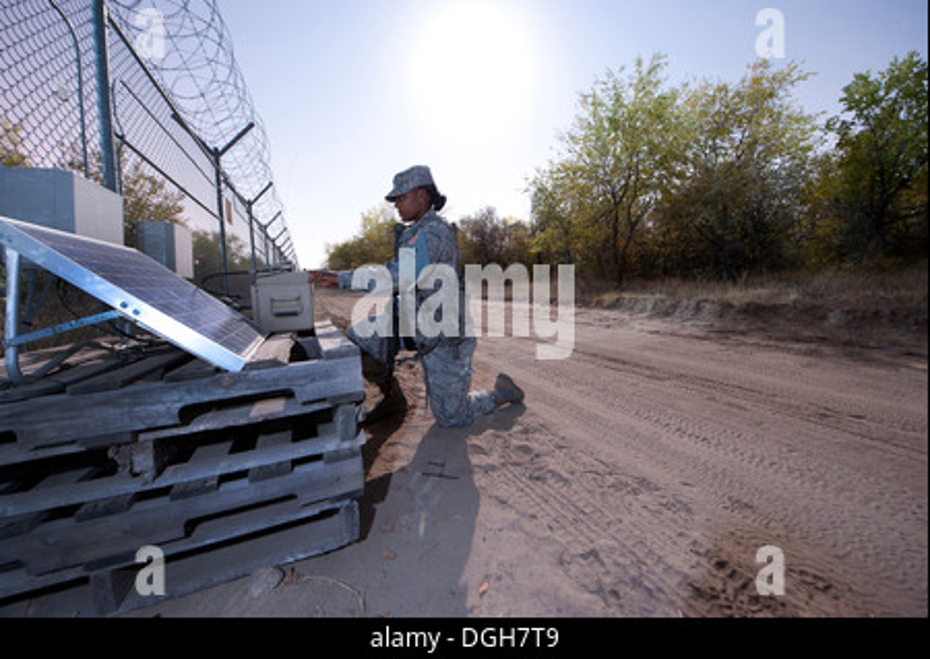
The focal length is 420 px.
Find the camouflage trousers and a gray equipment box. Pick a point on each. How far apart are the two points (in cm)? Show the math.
Camouflage trousers: pixel (439, 377), depth ~ 193.1 cm
Gray equipment box: pixel (284, 302), depth ~ 212.3 cm
Difference in the image plane ~ 86.5 cm
Depth difference = 212.3 - 193.1 = 19.2 cm
Total distance = sqrt(difference in the image plane**2 + depth difference**2) = sqrt(86.5**2 + 19.2**2) = 88.6 cm
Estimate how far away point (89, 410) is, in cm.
102.4
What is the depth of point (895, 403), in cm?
74.0
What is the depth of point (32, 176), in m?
1.453
